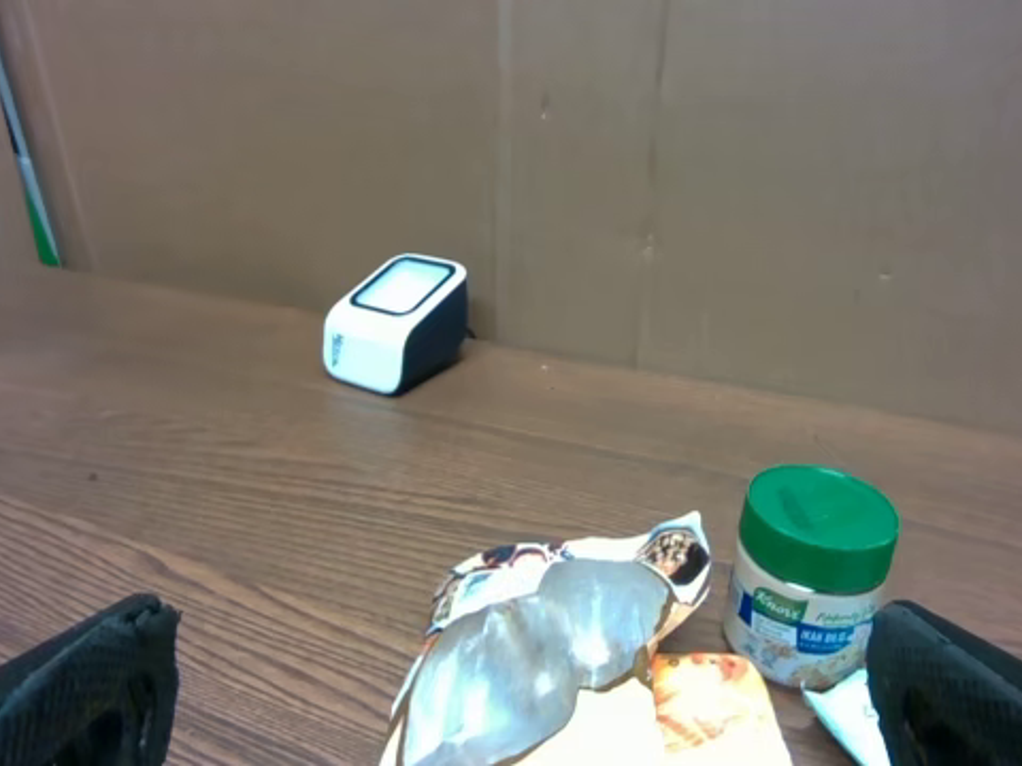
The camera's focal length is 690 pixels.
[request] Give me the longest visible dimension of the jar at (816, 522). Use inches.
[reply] 3.9
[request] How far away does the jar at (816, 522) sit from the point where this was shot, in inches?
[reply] 11.7
